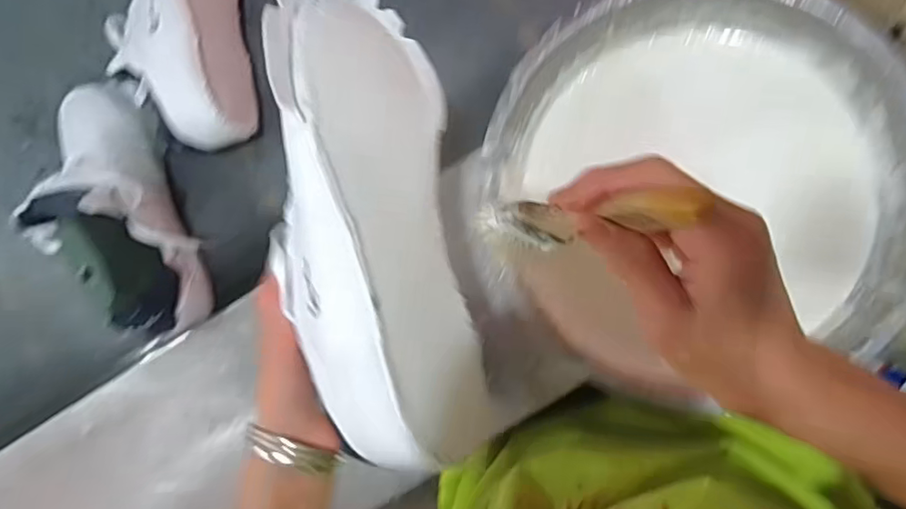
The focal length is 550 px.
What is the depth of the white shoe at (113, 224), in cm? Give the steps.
Edges: (77, 85), (176, 335)
True size across the view ~ 26.9 cm
Size in pixels = sqrt((176 - 77)**2 + (335 - 85)**2) = 269 px
Distance = focal length * true size / size in pixels = 550 * 26.9 / 269 = 55.0 cm
